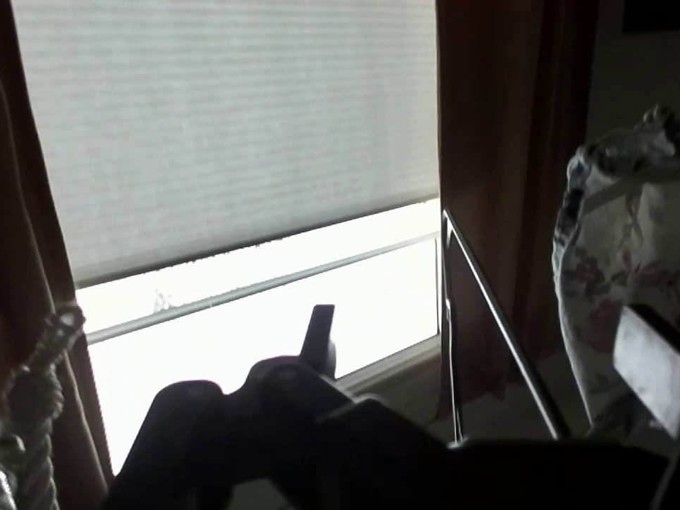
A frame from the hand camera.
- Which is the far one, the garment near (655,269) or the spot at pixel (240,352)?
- The spot at pixel (240,352).
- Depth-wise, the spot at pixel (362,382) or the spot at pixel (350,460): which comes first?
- The spot at pixel (350,460).
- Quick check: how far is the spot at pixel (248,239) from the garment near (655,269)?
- 3.0 ft.
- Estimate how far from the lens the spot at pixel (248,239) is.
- 3.9 ft.
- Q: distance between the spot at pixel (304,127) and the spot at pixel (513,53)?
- 1.9 ft.
